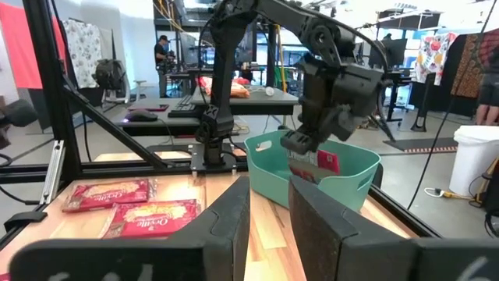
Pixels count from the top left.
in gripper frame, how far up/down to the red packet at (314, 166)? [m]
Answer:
0.176 metres down
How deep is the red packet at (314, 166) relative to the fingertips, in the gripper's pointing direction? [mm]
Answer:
approximately 379 millimetres
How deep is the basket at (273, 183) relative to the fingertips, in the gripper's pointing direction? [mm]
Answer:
approximately 377 millimetres
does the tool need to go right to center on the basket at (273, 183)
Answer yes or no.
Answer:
yes
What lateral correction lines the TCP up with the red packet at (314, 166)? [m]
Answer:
0.129 metres to the right
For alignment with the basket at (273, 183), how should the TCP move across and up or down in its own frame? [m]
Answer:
0.044 metres to the right, 0.214 metres down
